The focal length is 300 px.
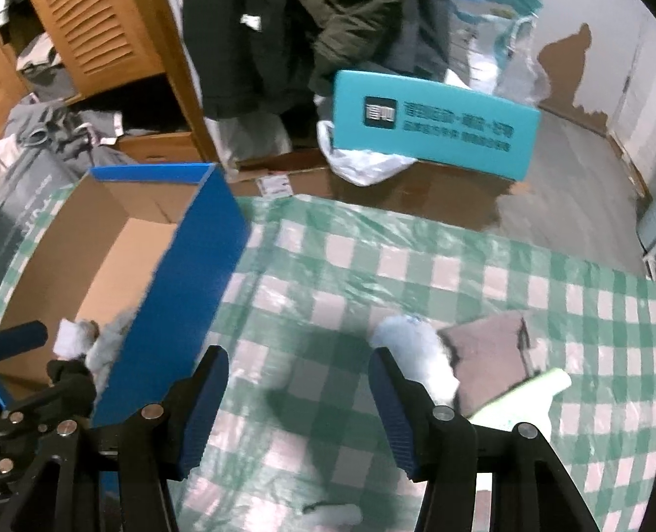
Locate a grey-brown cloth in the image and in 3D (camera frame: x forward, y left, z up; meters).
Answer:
(488, 353), at (0.222, -0.136, -0.071)

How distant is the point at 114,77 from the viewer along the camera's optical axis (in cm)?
55.1

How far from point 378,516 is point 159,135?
1.004 metres

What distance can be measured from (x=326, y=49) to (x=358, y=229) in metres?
0.291

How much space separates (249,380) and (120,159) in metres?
0.946

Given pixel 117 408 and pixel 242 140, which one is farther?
pixel 242 140

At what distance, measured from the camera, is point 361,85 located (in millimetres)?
404

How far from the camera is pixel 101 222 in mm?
335

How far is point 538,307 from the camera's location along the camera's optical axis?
0.279 metres

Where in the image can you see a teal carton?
[429,125]

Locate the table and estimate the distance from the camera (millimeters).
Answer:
(409, 265), 312 millimeters

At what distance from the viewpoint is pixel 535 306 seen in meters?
0.280

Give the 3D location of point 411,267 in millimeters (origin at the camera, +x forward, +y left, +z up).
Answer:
(311, -87, -2)

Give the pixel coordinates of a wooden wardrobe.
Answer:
[97, 23]

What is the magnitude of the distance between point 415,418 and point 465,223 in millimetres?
620

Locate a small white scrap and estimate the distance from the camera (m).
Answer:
(335, 515), 0.189 m

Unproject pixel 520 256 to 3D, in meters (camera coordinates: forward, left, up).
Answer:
(0.296, -0.220, 0.013)

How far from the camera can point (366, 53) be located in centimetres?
38.0

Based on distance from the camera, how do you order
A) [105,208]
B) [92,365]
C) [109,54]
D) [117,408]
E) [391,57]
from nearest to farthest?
[117,408]
[92,365]
[105,208]
[391,57]
[109,54]

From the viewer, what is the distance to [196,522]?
0.586 ft

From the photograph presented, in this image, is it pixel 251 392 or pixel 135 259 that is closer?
pixel 251 392

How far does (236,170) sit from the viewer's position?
78.2cm
